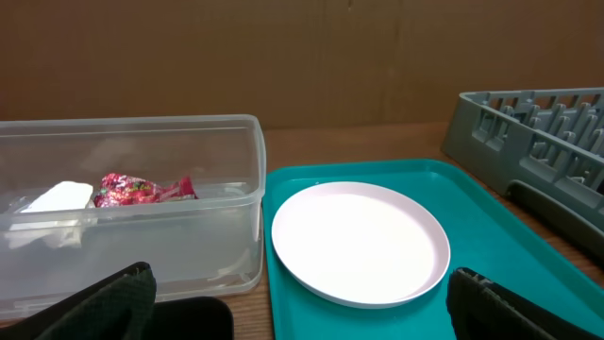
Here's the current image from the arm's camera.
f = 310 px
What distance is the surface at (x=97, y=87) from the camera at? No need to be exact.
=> The surface at (x=97, y=87) has a depth from the camera of 53cm.
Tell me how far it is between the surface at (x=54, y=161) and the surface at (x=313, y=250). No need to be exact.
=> Taking depth into account, the surface at (x=54, y=161) and the surface at (x=313, y=250) are 33cm apart.
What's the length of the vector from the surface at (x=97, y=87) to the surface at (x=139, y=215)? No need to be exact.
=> From the surface at (x=97, y=87) to the surface at (x=139, y=215) it is 43cm.
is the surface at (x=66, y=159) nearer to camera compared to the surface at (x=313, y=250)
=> No
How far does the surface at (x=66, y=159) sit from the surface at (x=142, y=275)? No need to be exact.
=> Going straight from the surface at (x=142, y=275) to the surface at (x=66, y=159) covers 38cm.
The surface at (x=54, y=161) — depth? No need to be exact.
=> The distance from the camera to the surface at (x=54, y=161) is 37cm.
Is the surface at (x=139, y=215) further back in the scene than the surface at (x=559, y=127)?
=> No
